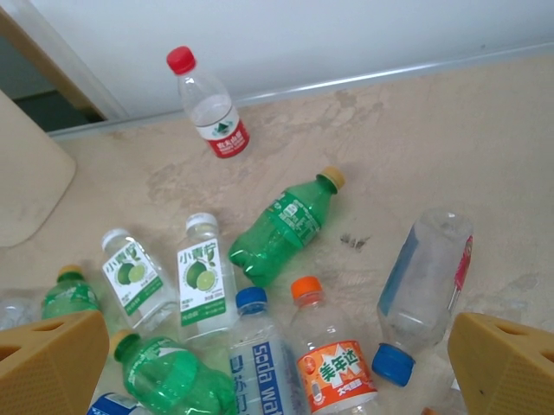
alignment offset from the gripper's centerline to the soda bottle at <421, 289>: right by 12.0 cm and down by 11.8 cm
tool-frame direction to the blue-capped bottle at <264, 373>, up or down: down
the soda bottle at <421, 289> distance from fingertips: 22.9 cm
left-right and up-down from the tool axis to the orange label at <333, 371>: right by 4.4 cm and down by 16.5 cm
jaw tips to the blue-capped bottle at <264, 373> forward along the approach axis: 12.3 cm
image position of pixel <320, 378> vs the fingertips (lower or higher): lower
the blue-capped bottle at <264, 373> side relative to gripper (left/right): left
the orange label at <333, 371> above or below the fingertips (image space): below
